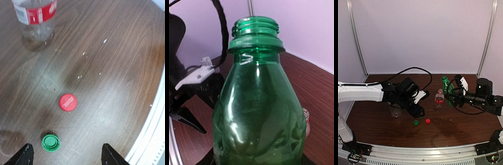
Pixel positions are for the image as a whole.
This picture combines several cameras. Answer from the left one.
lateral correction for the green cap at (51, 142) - left
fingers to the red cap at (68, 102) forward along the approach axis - 4.1 inches
